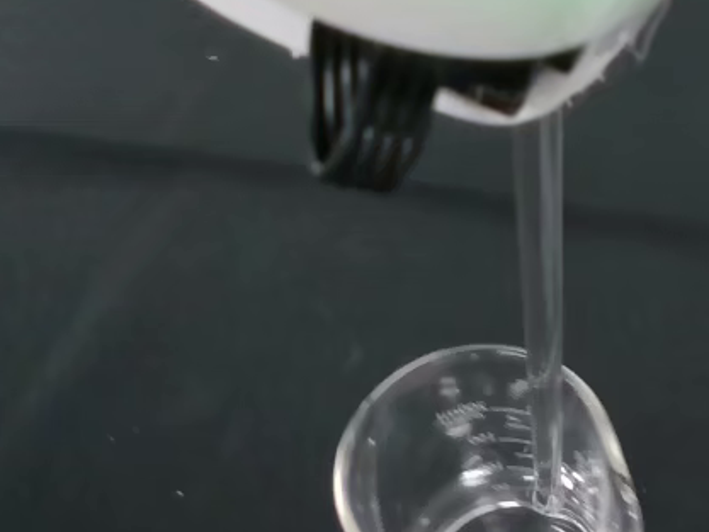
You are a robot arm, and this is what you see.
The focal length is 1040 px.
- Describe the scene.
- A clear glass beaker with white markings sits on a dark surface. A clear, narrow column, like a stream of liquid or a glass rod, reaches down into it. A pale object with a black ribbed part hangs in at the top of the view.
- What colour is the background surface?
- Dark grey, almost black
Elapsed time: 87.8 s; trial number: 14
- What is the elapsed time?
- The elapsed time is 87.8 s.
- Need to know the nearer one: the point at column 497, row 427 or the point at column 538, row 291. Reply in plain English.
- Comparing the point at column 497, row 427 with the point at column 538, row 291, the nearer to the camera is the point at column 497, row 427.
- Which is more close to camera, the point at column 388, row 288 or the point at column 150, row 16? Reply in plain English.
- Looking at the point at column 388, row 288 and the point at column 150, row 16, the camera sits closer to the point at column 388, row 288.
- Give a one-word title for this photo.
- Beaker
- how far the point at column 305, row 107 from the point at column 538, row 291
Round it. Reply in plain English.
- A straight line from the point at column 305, row 107 to the point at column 538, row 291 would be 16 cm long.
